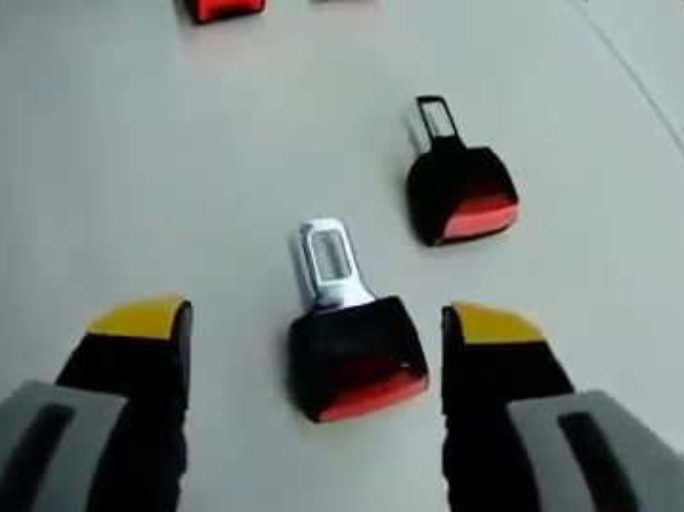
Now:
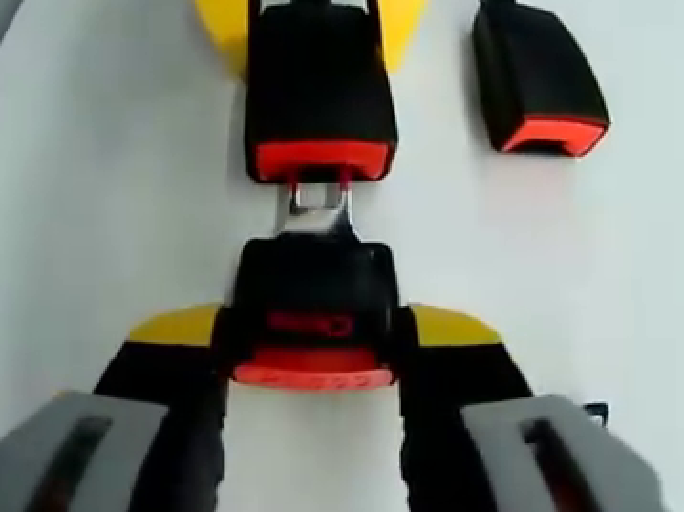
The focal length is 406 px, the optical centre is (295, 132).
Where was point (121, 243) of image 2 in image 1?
[117, 75]
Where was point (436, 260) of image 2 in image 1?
[301, 48]
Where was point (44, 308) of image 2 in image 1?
[69, 126]
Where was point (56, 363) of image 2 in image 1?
[83, 155]
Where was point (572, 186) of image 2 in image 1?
[377, 12]
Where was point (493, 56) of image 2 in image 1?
out of view
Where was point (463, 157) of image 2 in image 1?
[303, 5]
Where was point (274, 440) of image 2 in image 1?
[238, 150]
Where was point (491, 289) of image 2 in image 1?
[339, 57]
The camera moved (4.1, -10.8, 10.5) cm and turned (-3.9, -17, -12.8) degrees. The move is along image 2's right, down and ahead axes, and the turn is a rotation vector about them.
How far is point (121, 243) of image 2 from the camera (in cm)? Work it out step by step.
In image 1: (117, 75)
Lens distortion: too large to triangulate
Estimated depth ≈ 14.0 cm
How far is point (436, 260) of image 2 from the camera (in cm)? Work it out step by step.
In image 1: (301, 48)
Lens distortion: too large to triangulate
Estimated depth ≈ 13.7 cm
